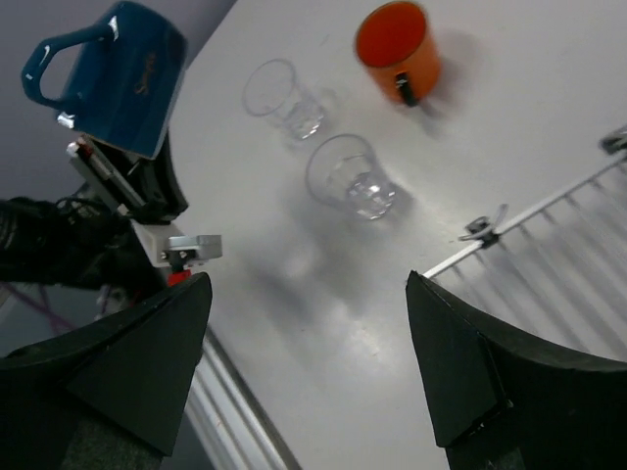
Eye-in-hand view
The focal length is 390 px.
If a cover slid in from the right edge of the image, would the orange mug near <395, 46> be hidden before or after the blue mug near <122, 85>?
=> Before
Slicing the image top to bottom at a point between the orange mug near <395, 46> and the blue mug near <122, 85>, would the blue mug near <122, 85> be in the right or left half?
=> Left
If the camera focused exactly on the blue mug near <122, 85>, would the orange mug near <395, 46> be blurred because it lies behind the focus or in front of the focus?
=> Behind the focus
